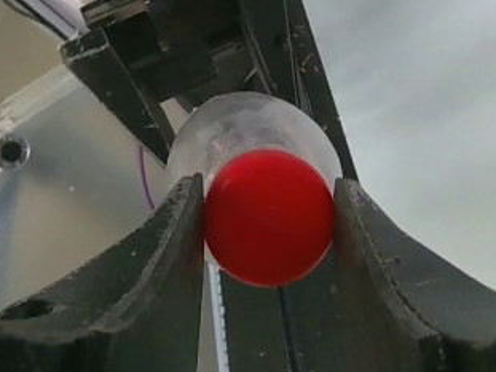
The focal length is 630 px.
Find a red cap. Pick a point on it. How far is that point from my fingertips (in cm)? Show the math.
Where the fingertips would meet: at (271, 189), depth ~ 14.9 cm
Red cap: at (267, 198), depth ~ 14.6 cm
Ahead = object depth - fingertip depth = 14.6 - 14.9 = -0.3 cm
Right of the fingertips ~ -0.1 cm
Down from the fingertips ~ 0.2 cm
Total distance = sqrt(ahead**2 + right**2 + down**2) = sqrt((-0.3)**2 + (-0.1)**2 + 0.2**2) = 0.4 cm
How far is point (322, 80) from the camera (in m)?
0.652
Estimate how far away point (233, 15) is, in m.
0.306
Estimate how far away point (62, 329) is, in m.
0.065
